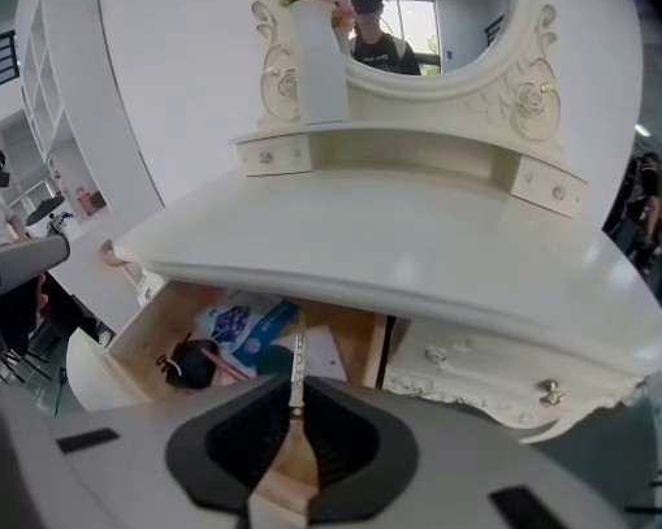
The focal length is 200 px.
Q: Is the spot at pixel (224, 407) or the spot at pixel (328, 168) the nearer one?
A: The spot at pixel (224, 407)
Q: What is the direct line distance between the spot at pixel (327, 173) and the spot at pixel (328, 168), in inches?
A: 1.6 in
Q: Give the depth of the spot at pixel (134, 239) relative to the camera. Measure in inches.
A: 9.6 in
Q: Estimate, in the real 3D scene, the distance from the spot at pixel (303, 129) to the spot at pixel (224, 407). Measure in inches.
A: 15.9 in
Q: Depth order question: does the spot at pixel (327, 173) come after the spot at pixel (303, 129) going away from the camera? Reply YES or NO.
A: YES
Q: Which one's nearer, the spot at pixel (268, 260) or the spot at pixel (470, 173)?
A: The spot at pixel (268, 260)
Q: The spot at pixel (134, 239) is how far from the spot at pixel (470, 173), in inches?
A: 26.4 in
